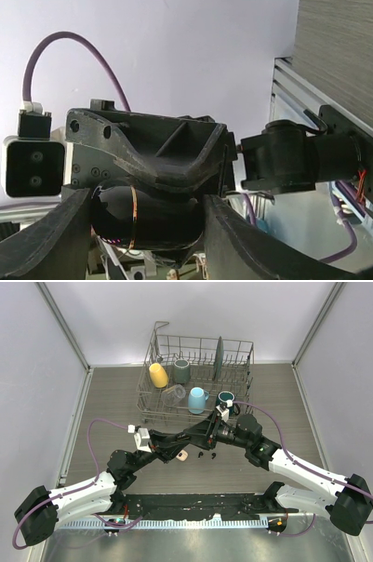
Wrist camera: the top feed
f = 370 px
Q1. Determine the left-right offset of the case at (134, 217) from the fingertips. Reply in plain English.
A1. Roughly 0.004 metres left.

